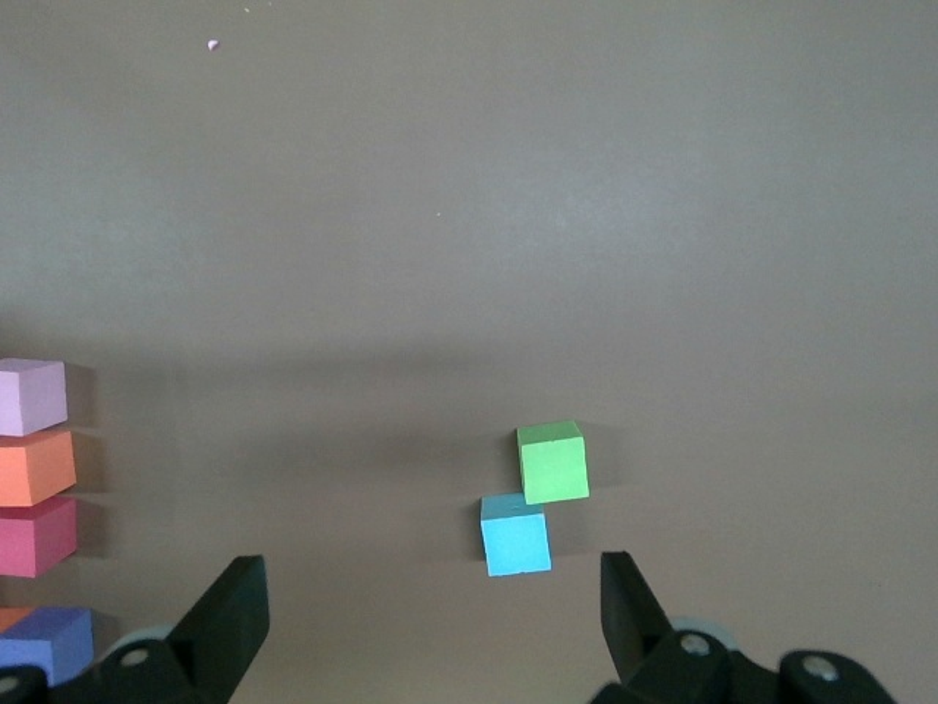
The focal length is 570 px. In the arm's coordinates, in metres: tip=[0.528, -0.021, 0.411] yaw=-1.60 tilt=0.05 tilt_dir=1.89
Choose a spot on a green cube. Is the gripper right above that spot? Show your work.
Green cube: pixel (551, 448)
Going straight down, the gripper lands at: (477, 358)
Offset right in the picture ≈ 0.070 m
Offset up in the picture ≈ -0.077 m
Picture right, in the arm's axes = (cos(yaw), sin(yaw)) = (cos(-1.60), sin(-1.60)) = (-0.029, -1.000)
Picture up, in the arm's axes = (-sin(yaw), cos(yaw)) = (1.000, -0.029)
Move = offset right × picture right + offset up × picture up = 0.070 × (-0.029, -1.000) + (-0.077) × (1.000, -0.029) = (-0.079, -0.068) m
Target = tip + move = (0.528, -0.021) + (-0.079, -0.068) = (0.449, -0.089) m
Distance to move = √((-0.079)² + (-0.068)²) = 0.104 m
Lined up (within 0.02 m)? 0.104 ≥ 0.02, so no
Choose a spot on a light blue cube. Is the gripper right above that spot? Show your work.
Light blue cube: pixel (513, 524)
Going straight down, the gripper lands at: (477, 358)
Offset right in the picture ≈ 0.034 m
Offset up in the picture ≈ -0.153 m
Picture right, in the arm's axes = (cos(yaw), sin(yaw)) = (cos(-1.60), sin(-1.60)) = (-0.029, -1.000)
Picture up, in the arm's axes = (-sin(yaw), cos(yaw)) = (1.000, -0.029)
Move = offset right × picture right + offset up × picture up = 0.034 × (-0.029, -1.000) + (-0.153) × (1.000, -0.029) = (-0.154, -0.030) m
Target = tip + move = (0.528, -0.021) + (-0.154, -0.030) = (0.374, -0.051) m
Distance to move = √((-0.154)² + (-0.030)²) = 0.157 m
Lined up (within 0.02 m)? 0.157 ≥ 0.02, so no
